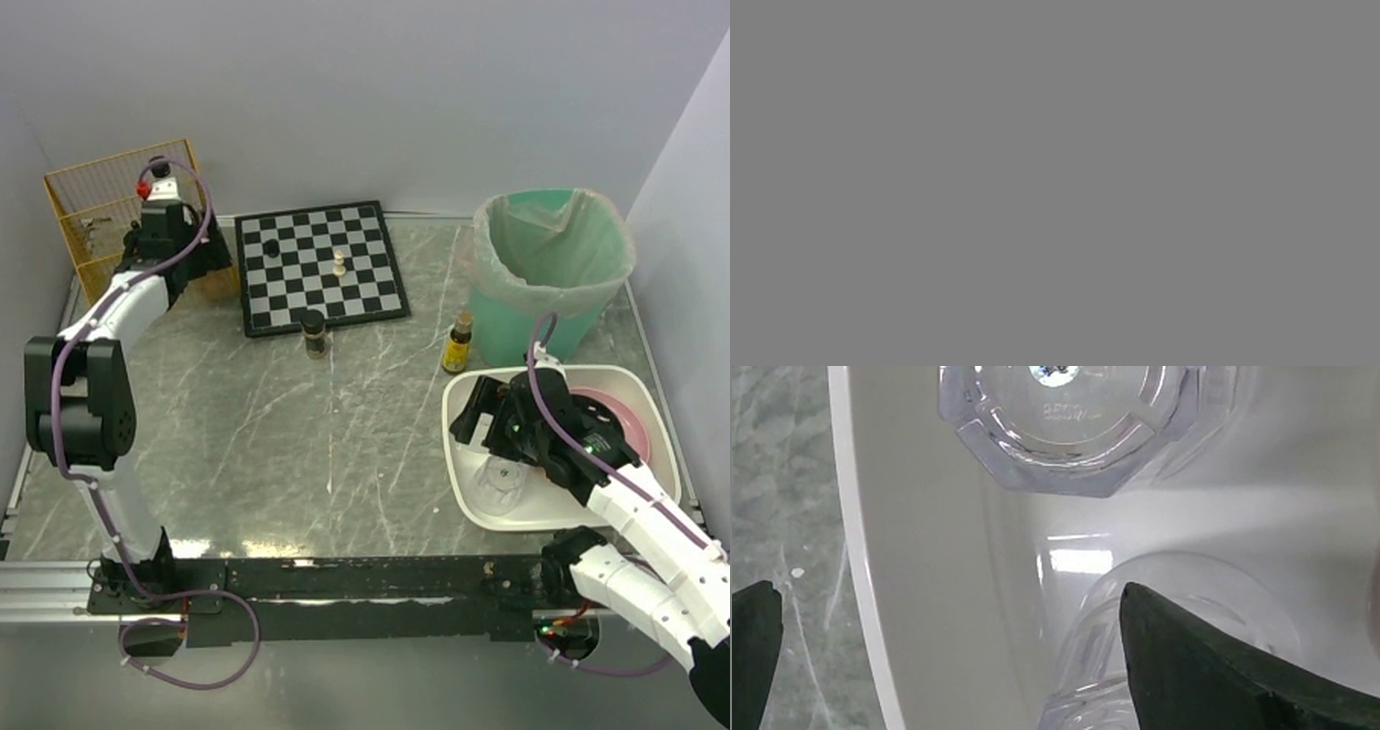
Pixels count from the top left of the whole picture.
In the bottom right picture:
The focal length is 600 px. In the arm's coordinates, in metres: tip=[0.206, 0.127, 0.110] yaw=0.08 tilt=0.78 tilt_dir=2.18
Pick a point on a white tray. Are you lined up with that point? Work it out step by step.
White tray: pixel (877, 540)
Where the gripper would land if lowered straight down: (1073, 519)
Error right in the image ≈ -0.040 m
Error up in the image ≈ 0.004 m
Image right, in the arm's axes = (cos(yaw), sin(yaw)) = (cos(0.08), sin(0.08)) = (0.997, 0.080)
Image up, in the arm's axes = (-sin(yaw), cos(yaw)) = (-0.080, 0.997)
Move = error right * image right + error up * image up = -0.040 * (0.997, 0.080) + 0.004 * (-0.080, 0.997) = (-0.040, 0.001) m
New position = tip + move = (0.206, 0.127) + (-0.040, 0.001) = (0.166, 0.128) m
Length of the move = sqrt((-0.040)^2 + 0.001^2) = 0.040 m
Lined up (within 0.02 m)? 0.040 >= 0.02, so no
